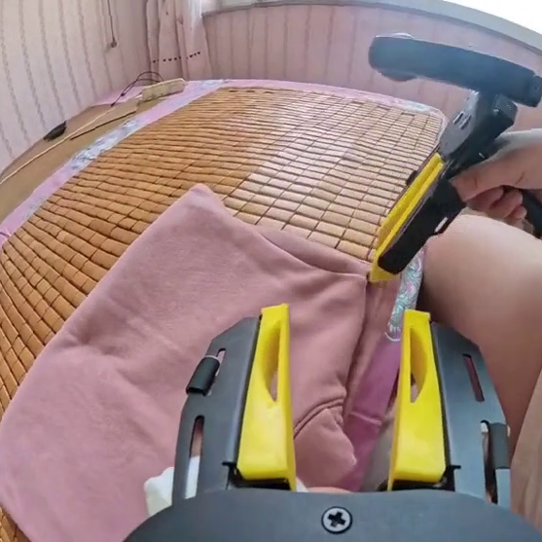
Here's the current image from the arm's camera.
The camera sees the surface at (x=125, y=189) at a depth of 0.54 m.
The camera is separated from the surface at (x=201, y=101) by 0.91 m.
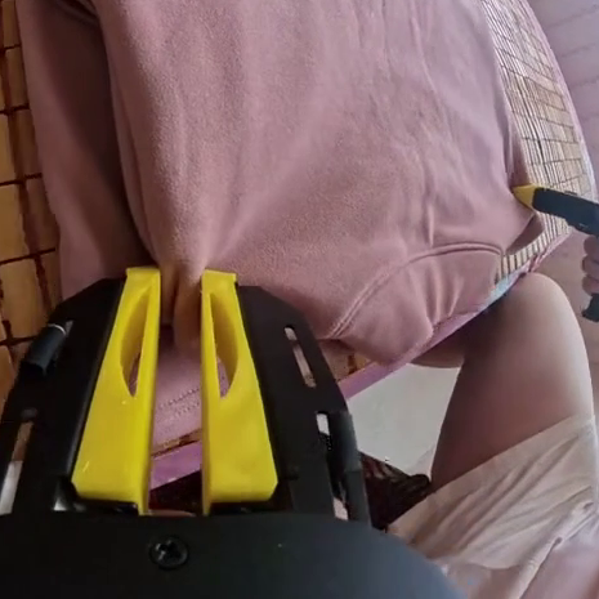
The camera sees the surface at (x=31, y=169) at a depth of 0.14 m.
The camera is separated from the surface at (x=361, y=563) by 0.05 m.
